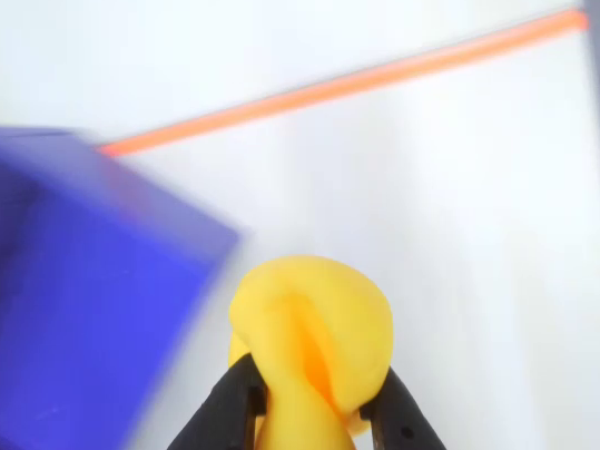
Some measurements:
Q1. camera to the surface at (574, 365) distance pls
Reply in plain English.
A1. About 20.0 cm.

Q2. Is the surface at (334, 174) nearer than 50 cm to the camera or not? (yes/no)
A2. Yes

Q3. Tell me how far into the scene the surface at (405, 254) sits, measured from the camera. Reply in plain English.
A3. Depth: 21.5 cm.

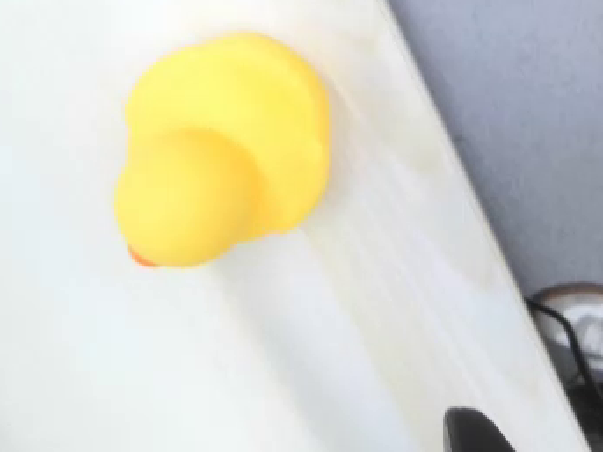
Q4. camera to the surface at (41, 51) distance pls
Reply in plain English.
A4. About 19.3 cm.

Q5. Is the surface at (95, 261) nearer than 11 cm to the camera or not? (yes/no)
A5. No

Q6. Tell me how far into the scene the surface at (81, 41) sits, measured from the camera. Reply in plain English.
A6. Depth: 19.2 cm.

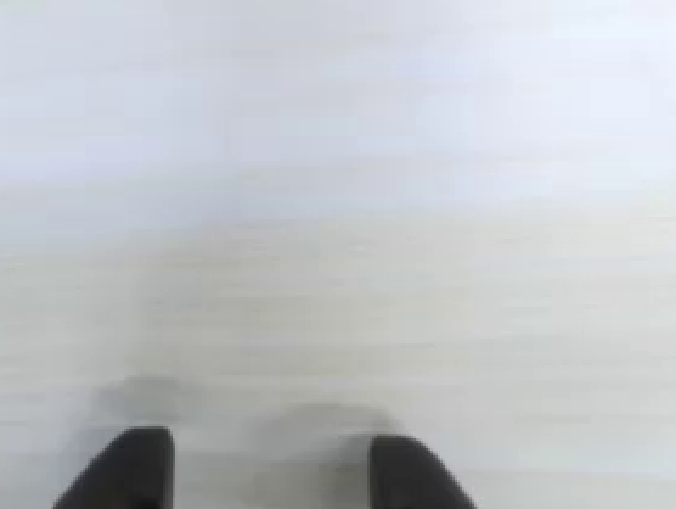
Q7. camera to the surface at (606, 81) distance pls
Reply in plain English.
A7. About 13.2 cm.

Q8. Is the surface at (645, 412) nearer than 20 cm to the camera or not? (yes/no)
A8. Yes

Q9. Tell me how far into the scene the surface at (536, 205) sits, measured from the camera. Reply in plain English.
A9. Depth: 13.2 cm.

